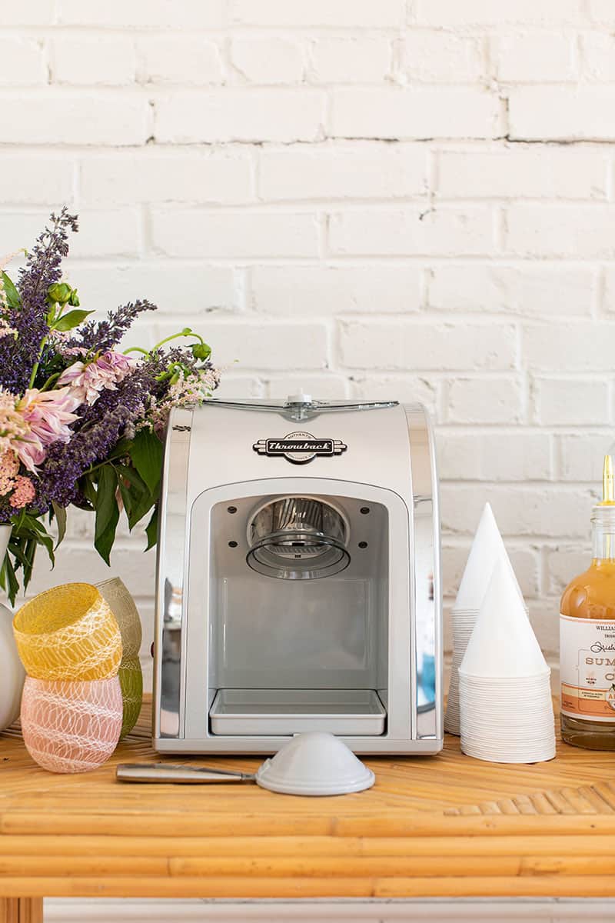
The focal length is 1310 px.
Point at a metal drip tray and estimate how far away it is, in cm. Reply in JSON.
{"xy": [296, 711], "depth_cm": 119.9}
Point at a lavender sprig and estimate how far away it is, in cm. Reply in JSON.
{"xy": [92, 439], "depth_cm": 120.5}
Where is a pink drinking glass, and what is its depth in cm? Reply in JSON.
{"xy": [71, 723], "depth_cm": 116.1}
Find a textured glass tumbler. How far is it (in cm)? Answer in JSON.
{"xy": [68, 635], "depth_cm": 115.7}
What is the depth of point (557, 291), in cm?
159.7
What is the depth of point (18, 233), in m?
1.61
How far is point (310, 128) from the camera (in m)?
1.60
